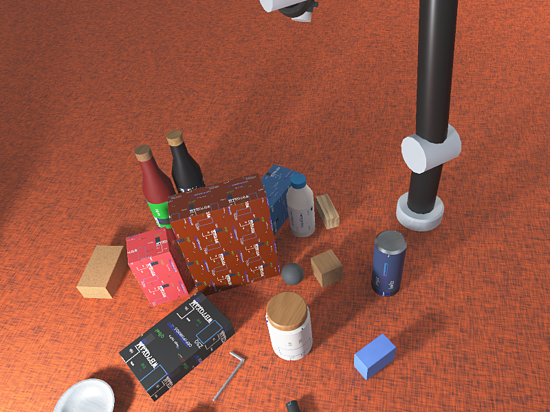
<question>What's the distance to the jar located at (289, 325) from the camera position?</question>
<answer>695 millimetres</answer>
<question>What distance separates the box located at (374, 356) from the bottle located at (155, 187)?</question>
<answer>505 millimetres</answer>
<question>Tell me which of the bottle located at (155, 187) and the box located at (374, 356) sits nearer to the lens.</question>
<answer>the box</answer>
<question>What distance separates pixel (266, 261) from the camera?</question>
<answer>860 millimetres</answer>
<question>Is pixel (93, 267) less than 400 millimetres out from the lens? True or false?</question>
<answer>false</answer>
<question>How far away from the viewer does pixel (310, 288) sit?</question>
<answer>871 millimetres</answer>
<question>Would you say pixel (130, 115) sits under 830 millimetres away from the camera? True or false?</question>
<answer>false</answer>
